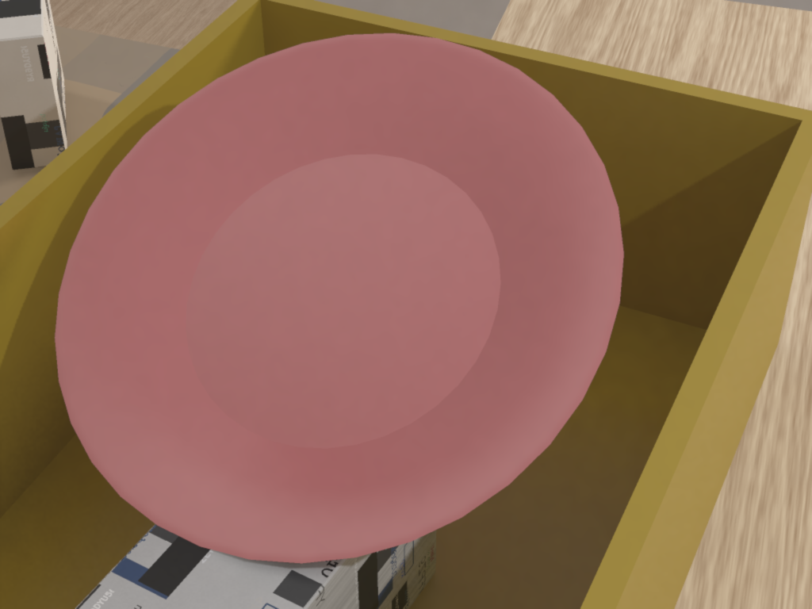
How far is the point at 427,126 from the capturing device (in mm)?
512

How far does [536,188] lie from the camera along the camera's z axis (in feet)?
1.593

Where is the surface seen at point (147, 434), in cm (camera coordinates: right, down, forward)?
(-8.8, 4.4, 47.9)

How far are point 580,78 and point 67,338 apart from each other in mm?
235

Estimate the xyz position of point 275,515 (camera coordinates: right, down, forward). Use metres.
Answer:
(-0.042, 0.068, 0.453)

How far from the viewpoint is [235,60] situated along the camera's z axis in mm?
625

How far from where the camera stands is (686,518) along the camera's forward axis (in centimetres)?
47.2

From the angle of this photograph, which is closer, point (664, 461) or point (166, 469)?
point (664, 461)

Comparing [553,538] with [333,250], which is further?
[553,538]

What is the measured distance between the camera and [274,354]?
19.34 inches

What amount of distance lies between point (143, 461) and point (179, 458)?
1.2 cm

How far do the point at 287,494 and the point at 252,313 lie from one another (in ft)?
0.243

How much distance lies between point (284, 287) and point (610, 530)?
0.524 feet

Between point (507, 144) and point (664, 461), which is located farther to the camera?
point (507, 144)

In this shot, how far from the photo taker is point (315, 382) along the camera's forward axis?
0.482 m

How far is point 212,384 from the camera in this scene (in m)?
0.492

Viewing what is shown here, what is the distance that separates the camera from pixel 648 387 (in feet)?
1.988

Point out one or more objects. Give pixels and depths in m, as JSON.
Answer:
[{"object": "plate", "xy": [338, 297], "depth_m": 0.495}]
